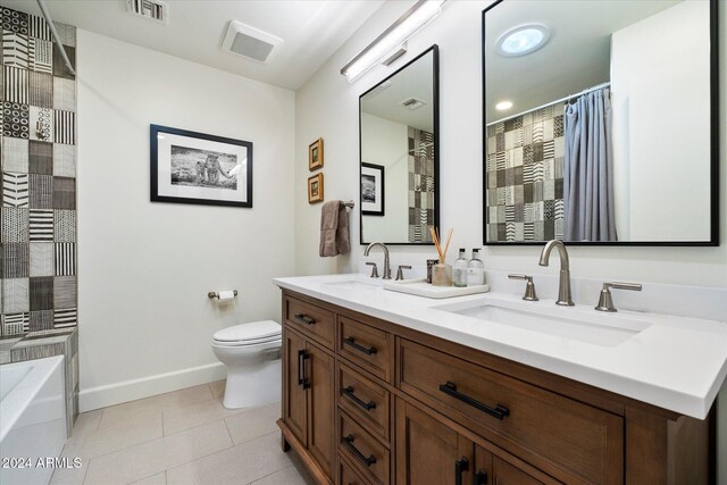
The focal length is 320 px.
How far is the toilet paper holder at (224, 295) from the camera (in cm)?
245.9
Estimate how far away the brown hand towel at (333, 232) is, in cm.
211.7
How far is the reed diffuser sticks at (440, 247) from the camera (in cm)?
141.7
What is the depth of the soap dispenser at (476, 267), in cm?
125.8
